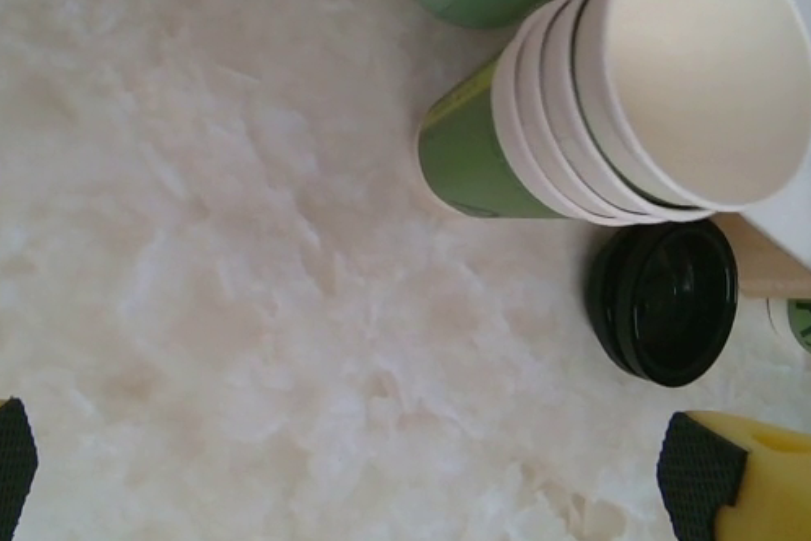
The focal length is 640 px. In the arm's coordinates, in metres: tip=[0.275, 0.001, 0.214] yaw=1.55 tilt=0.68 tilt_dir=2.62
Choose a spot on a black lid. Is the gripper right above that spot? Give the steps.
Black lid: pixel (663, 281)
Going straight down, the gripper lands at: (177, 337)
Error right in the image: about 0.254 m
Error up in the image: about 0.028 m
Image right, in the arm's axes = (cos(yaw), sin(yaw)) = (cos(1.55), sin(1.55)) = (0.021, 1.000)
Image up, in the arm's axes = (-sin(yaw), cos(yaw)) = (-1.000, 0.021)
Move = error right * image right + error up * image up = 0.254 * (0.021, 1.000) + 0.028 * (-1.000, 0.021) = (-0.023, 0.255) m
Target = tip + move = (0.275, 0.001) + (-0.023, 0.255) = (0.252, 0.256) m
Distance to move = sqrt((-0.023)^2 + 0.255^2) = 0.256 m
Lined up (within 0.02 m)? 0.256 >= 0.02, so no
